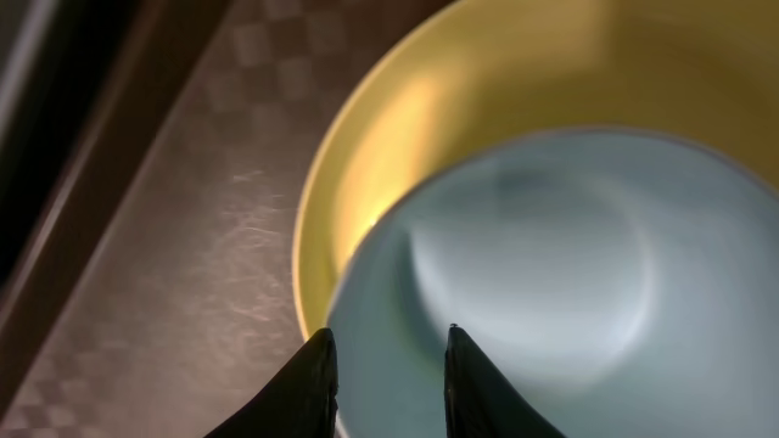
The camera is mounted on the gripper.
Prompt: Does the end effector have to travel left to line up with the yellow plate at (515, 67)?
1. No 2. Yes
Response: 1

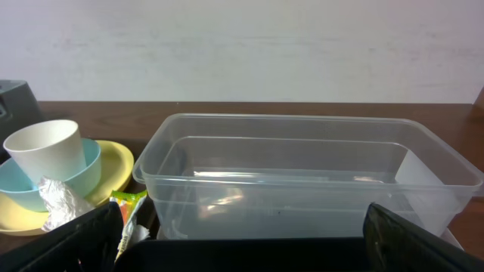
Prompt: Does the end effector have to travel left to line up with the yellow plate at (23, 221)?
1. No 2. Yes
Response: 2

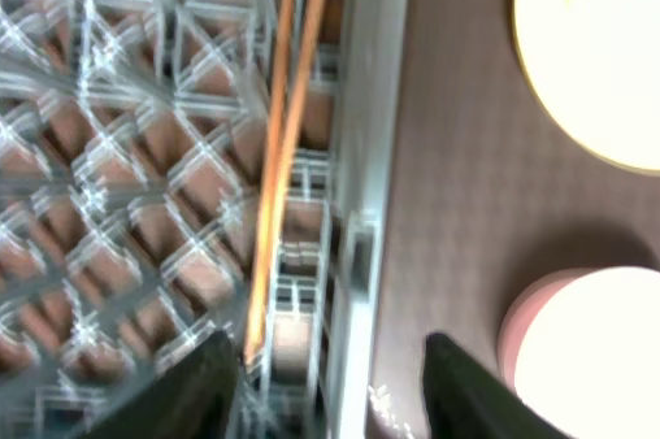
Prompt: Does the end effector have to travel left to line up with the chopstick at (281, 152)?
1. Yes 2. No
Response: 1

